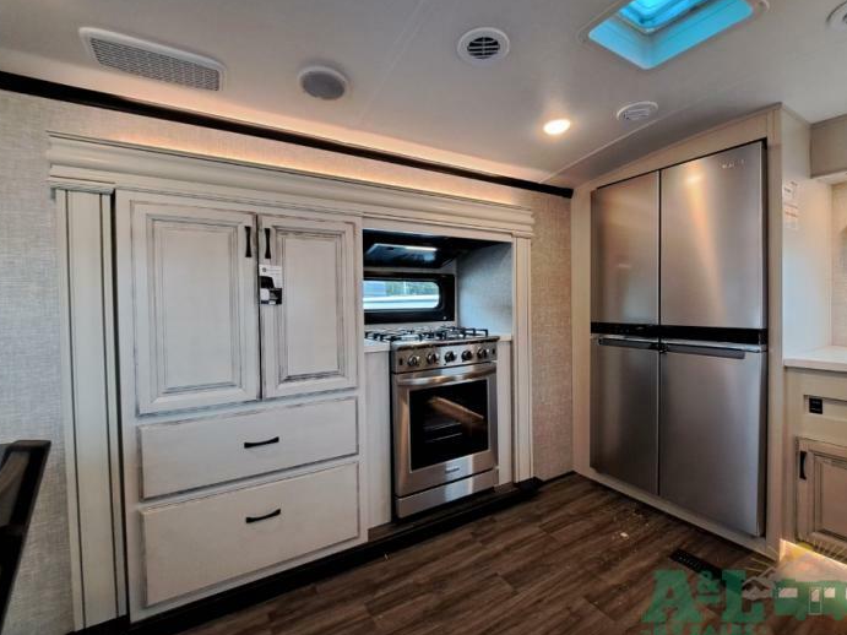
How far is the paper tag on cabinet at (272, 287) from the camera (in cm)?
175.3
